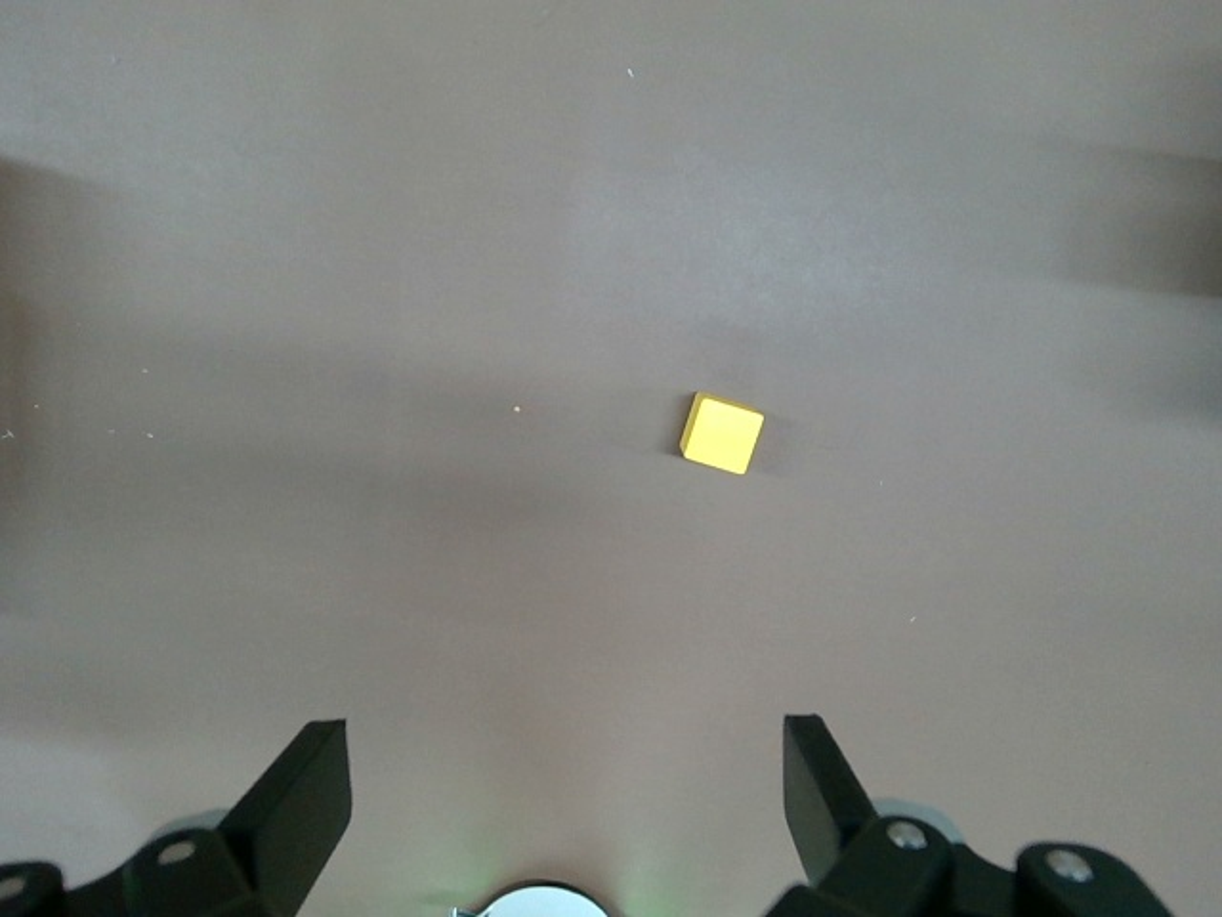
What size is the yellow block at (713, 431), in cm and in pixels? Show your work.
Real size ≈ 5.3 cm
Edges: (688, 423), (753, 444)
Size in pixels = √((753 − 688)² + (444 − 423)²) = 68 px
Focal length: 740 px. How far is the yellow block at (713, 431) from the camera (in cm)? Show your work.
Depth = focal length × real size ÷ size in pixels = 740 × 5.3 ÷ 68 = 57.7 cm
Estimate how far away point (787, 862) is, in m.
0.707
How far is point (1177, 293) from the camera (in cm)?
58.4
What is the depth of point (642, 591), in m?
0.649
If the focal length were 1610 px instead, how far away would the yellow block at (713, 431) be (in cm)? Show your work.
Depth = focal length × real size ÷ size in pixels = 1610 × 5.3 ÷ 68 = 125.5 cm
